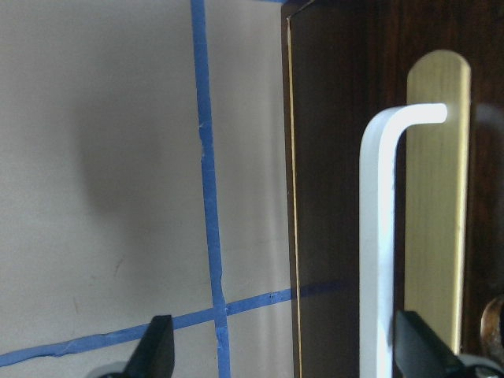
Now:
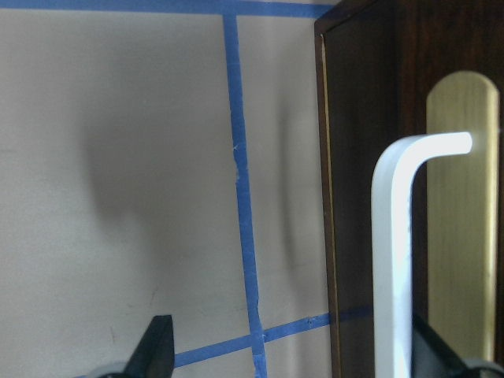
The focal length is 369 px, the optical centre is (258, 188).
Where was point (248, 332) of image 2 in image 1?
[211, 305]
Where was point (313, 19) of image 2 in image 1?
[279, 3]
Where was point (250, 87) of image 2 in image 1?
[217, 67]
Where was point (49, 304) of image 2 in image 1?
[11, 273]
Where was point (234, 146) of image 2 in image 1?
[199, 125]
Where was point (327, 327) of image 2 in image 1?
[288, 302]
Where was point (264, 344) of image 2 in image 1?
[227, 317]
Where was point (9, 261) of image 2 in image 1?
out of view
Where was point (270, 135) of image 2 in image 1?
[235, 114]
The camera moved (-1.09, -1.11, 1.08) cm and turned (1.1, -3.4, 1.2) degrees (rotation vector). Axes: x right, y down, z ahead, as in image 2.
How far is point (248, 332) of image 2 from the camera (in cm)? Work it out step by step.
Match in image 1: (211, 305)
Lens distortion: small
Corrected for the turn = (211, 305) rotated by (-1.1, 3.4, -1.2) degrees = (235, 313)
Disparity in y = 313 − 332 = -19 px
Pixels from centre = 313 − 188 = 125 px
Depth = (focal length × move down − pixels from centre × move ahead) ÷ disparity = (369 × (-1.11) − 125 × 1.08) ÷ (-19) = (-409.59 − 135) ÷ (-19) = -544.59 ÷ (-19) = 28.7 cm
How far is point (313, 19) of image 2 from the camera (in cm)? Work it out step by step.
Match in image 1: (279, 3)
Lens distortion: small
Corrected for the turn = (279, 3) rotated by (-1.1, 3.4, -1.2) degrees = (297, 10)
Disparity in x = 297 − 313 = -16 px
Pixels from centre = 297 − 258 = 39 px
Depth = (focal length × move right − pixels from centre × move ahead) ÷ disparity = (369 × (-1.09) − 39 × 1.08) ÷ (-16) = (-402.21 − 42.12) ÷ (-16) = -444.33 ÷ (-16) = 27.8 cm
